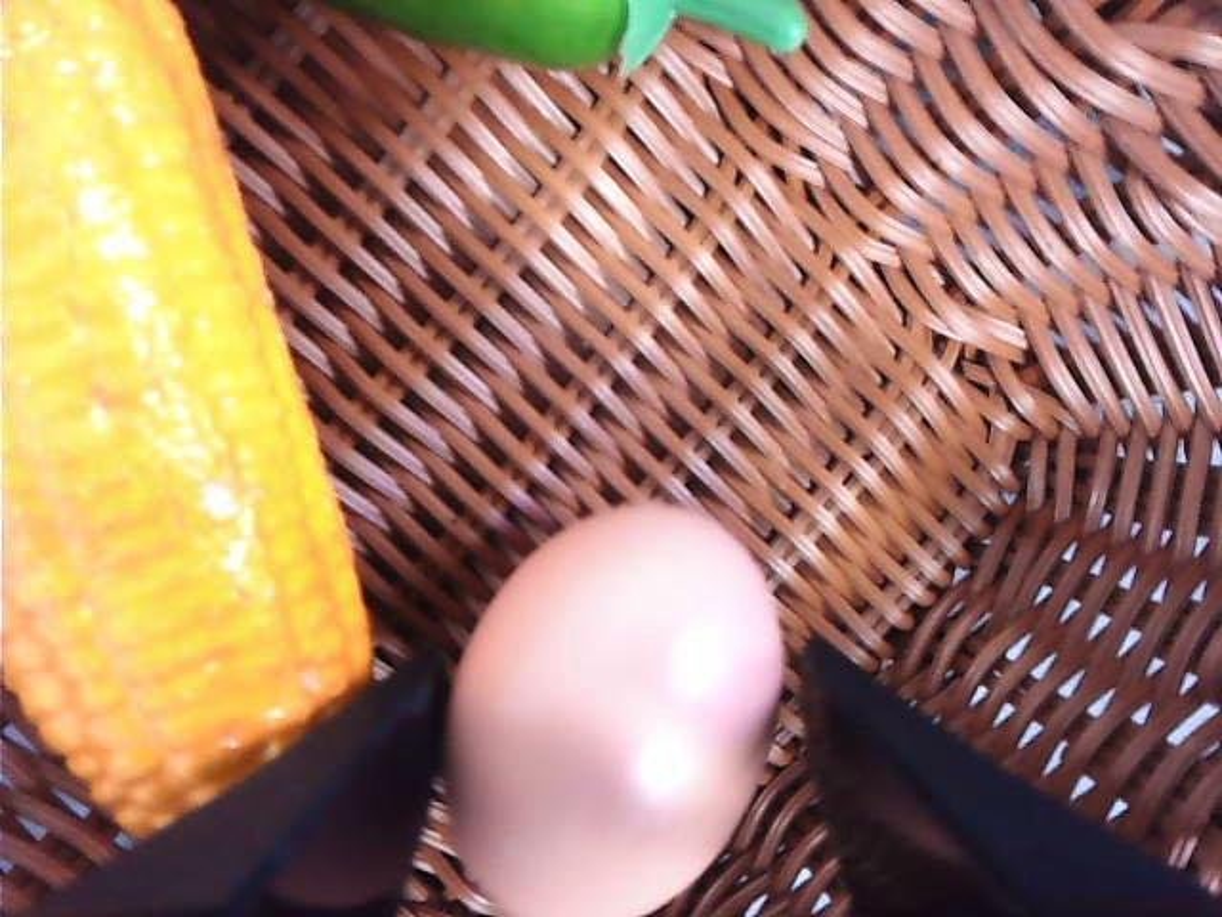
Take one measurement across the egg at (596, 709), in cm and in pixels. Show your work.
True span: about 4.3 cm
Endpoints: (449, 709), (774, 709)
Apparent span = 774 - 449 = 325 px
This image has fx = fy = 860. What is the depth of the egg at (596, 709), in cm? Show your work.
Distance = focal length * true span / apparent span = 860 * 4.3 / 325 = 11.4 cm
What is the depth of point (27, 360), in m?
0.09
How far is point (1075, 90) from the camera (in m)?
0.11
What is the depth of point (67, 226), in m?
0.09
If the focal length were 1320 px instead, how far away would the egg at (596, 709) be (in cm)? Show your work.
Distance = focal length * true span / apparent span = 1320 * 4.3 / 325 = 17.5 cm
